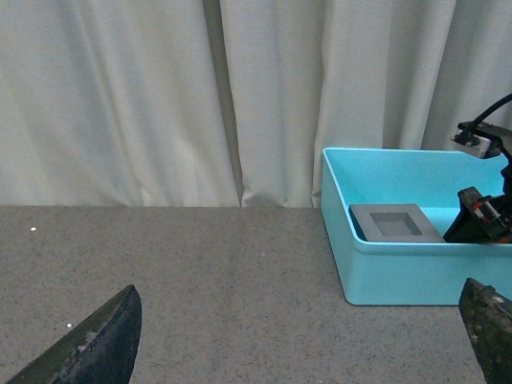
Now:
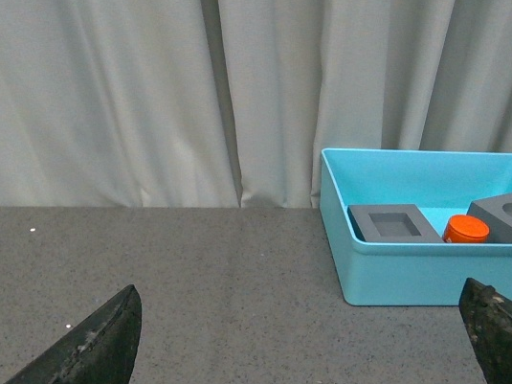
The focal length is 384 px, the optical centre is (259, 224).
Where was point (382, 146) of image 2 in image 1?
[383, 145]
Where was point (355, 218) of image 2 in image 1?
[356, 218]
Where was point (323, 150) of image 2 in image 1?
[325, 150]
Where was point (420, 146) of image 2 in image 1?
[421, 146]
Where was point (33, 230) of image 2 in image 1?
[33, 229]
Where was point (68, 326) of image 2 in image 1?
[69, 325]
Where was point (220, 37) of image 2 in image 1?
[221, 36]
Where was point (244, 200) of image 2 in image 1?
[245, 199]
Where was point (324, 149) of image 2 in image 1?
[326, 149]
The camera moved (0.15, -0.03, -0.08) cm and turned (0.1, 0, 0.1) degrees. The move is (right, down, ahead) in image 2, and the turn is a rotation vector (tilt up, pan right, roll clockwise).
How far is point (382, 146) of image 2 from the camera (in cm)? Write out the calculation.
Same point in image 1: (383, 145)
Lens distortion: small
With the camera's turn undone = (383, 145) rotated by (-0.1, 0, -0.1) degrees = (383, 145)
Parallax in x = 383 − 382 = 1 px, too small to triangulate
Estimated depth ≈ 60.4 cm
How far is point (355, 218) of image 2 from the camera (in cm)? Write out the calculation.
Same point in image 1: (356, 218)
Lens distortion: small
With the camera's turn undone = (356, 218) rotated by (-0.1, 0, -0.1) degrees = (356, 219)
Parallax in x = 356 − 355 = 1 px, too small to triangulate
Estimated depth ≈ 46.5 cm
